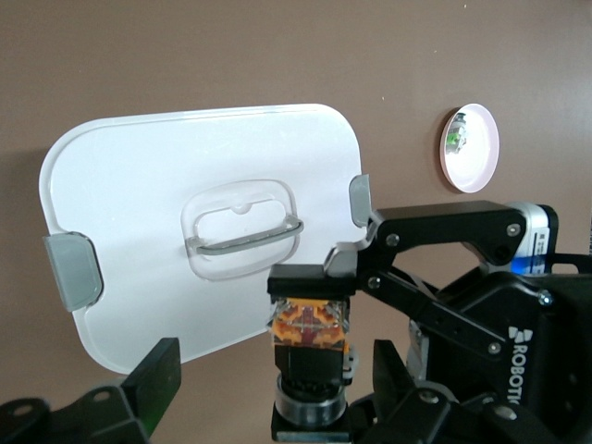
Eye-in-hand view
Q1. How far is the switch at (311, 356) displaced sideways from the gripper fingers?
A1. Right 1.6 cm

